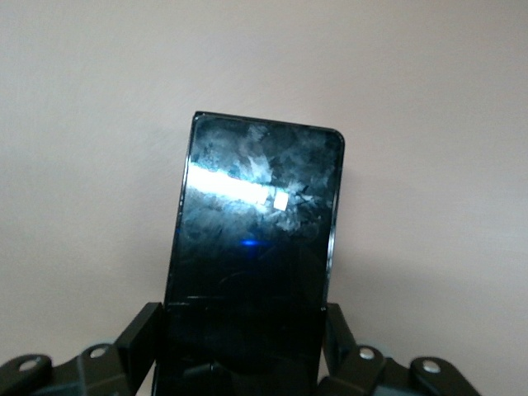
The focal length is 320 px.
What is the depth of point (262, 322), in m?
0.135
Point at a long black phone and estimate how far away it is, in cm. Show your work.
Position in the image: (246, 292)
Endpoints: (172, 252), (329, 273)
Span in the image = √((329 - 172)² + (273 - 252)²) = 158 px
Physical span ≈ 6.8 cm
Depth = focal length × physical span / span in the image = 320 × 6.8 / 158 = 13.8 cm
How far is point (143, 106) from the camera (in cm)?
19.5
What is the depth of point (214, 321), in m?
0.134
